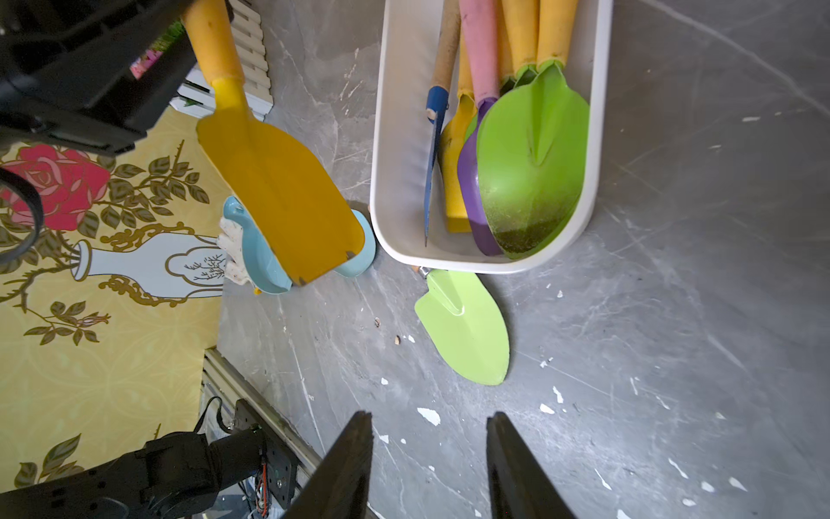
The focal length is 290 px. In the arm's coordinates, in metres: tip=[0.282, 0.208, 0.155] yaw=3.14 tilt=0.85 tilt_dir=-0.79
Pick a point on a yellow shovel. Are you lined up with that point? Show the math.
Yellow shovel: at (278, 179)
Going straight down, the gripper lands at: (555, 354)
Error right in the picture ≈ -0.088 m
Error up in the picture ≈ 0.095 m
Picture right, in the arm's axes = (cos(yaw), sin(yaw)) = (cos(3.14), sin(3.14)) = (-1.000, 0.002)
Picture up, in the arm's axes = (-sin(yaw), cos(yaw)) = (-0.002, -1.000)
Move = error right × picture right + error up × picture up = -0.088 × (-1.000, 0.002) + 0.095 × (-0.002, -1.000) = (0.088, -0.095) m
Target = tip + move = (0.282, 0.208) + (0.088, -0.095) = (0.370, 0.113) m
Length of the move = √(0.088² + (-0.095)²) = 0.129 m
Lined up (within 0.02 m)? 0.129 ≥ 0.02, so no
